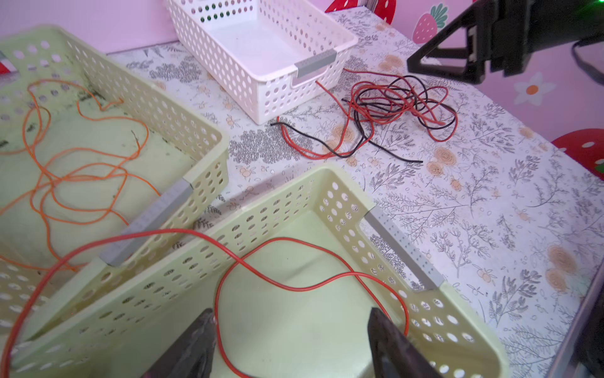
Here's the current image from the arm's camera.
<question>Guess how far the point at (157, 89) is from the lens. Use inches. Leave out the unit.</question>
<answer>9.3</answer>
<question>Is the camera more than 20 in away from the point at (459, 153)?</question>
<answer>no</answer>
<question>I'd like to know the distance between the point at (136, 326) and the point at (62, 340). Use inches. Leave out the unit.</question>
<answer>2.4</answer>
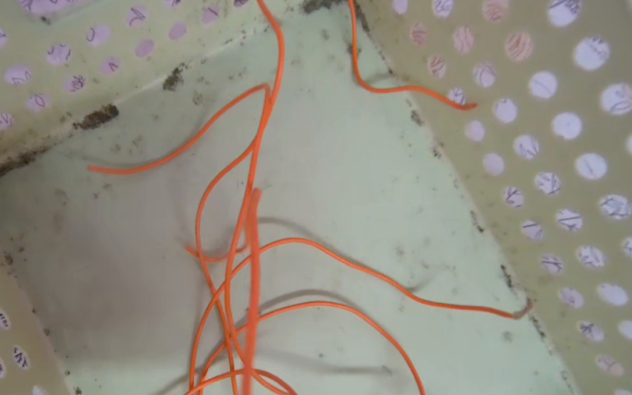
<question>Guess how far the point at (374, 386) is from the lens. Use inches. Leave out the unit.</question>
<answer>6.4</answer>
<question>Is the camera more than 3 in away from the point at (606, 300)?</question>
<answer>yes</answer>
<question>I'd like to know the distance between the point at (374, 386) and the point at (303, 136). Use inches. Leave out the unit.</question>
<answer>4.2</answer>
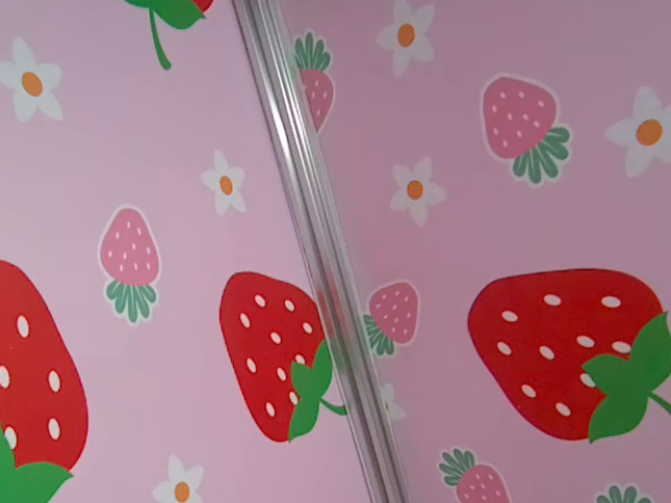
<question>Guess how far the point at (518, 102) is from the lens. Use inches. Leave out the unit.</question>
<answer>26.9</answer>
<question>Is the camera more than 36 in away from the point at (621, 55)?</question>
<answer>no</answer>
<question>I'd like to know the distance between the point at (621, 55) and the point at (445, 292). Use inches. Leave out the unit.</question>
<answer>9.6</answer>
